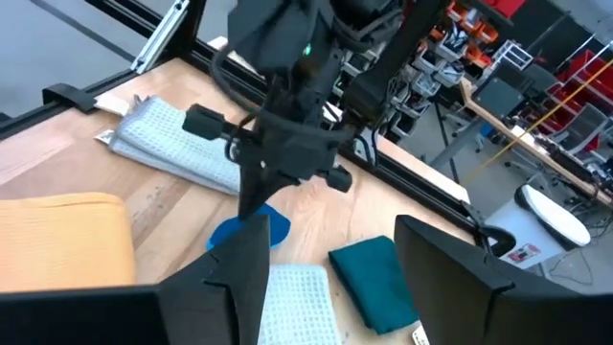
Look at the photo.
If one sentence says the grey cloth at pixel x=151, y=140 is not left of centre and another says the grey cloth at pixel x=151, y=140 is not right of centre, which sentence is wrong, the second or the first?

The first.

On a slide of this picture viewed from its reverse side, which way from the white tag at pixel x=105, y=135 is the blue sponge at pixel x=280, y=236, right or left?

Left.

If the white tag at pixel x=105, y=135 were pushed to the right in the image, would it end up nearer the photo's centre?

Yes.

